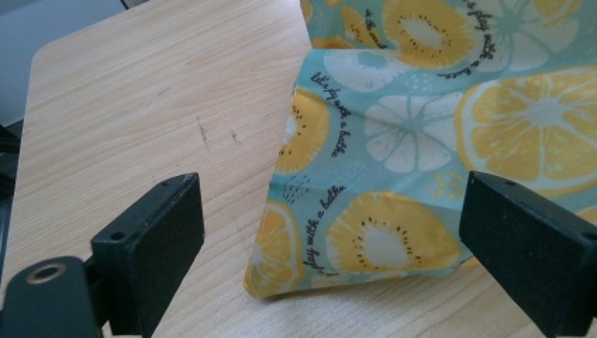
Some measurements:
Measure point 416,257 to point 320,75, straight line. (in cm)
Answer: 9.4 centimeters
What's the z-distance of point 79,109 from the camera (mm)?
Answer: 284 millimeters
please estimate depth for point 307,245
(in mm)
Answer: 129 millimeters
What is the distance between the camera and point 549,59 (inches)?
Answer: 4.2 inches
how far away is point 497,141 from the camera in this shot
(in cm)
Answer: 10.2 centimeters
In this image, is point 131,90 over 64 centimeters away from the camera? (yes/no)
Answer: no
